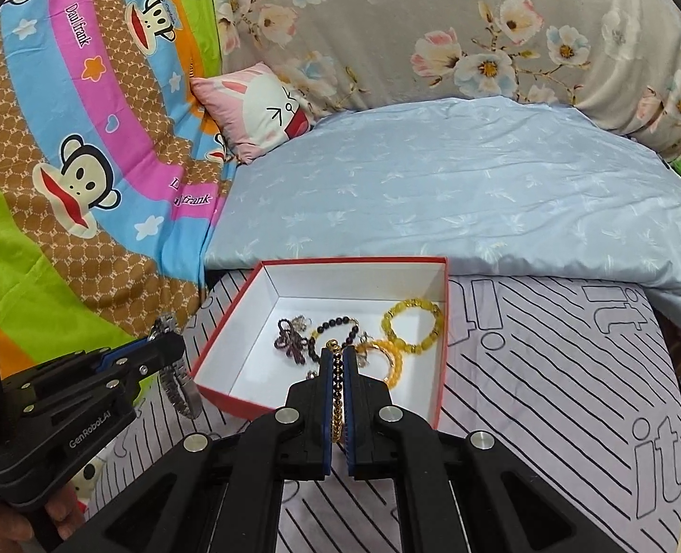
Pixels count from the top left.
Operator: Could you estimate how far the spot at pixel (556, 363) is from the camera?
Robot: Approximately 227 millimeters.
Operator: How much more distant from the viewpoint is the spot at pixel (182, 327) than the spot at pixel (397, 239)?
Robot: Estimated 67 millimeters.
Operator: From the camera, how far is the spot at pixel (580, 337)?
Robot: Close to 236 millimeters.
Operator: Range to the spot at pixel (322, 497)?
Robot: 198 millimeters.
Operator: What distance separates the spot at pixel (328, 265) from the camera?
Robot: Depth: 340 millimeters.
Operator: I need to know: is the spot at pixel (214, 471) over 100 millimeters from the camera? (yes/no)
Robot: No.
